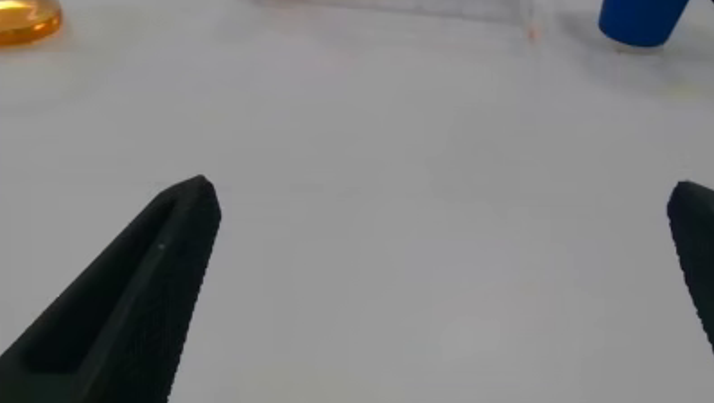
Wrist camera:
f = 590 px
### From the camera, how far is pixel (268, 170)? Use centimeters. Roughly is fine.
35

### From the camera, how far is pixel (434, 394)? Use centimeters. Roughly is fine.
24

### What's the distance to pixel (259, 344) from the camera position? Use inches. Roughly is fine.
10

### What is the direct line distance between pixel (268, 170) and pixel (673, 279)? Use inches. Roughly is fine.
9

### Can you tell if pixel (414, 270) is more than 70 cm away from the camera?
No.

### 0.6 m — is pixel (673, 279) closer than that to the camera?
Yes.

